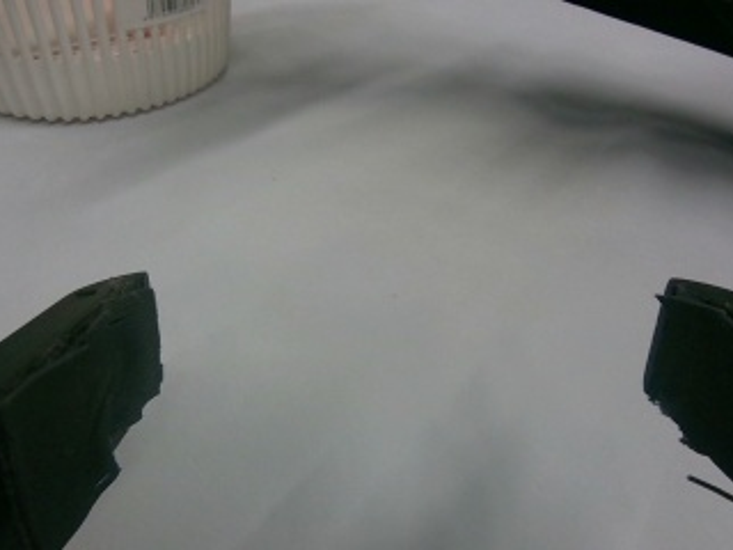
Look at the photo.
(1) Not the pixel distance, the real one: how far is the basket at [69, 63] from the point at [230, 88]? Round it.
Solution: 9 cm
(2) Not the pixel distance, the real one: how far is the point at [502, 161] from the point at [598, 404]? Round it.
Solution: 15 cm
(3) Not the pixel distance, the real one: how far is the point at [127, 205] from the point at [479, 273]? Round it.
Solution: 15 cm
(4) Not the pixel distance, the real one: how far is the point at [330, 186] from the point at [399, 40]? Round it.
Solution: 21 cm
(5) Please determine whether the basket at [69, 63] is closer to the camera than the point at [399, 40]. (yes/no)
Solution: yes
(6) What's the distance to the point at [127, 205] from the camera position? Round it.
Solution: 20 cm
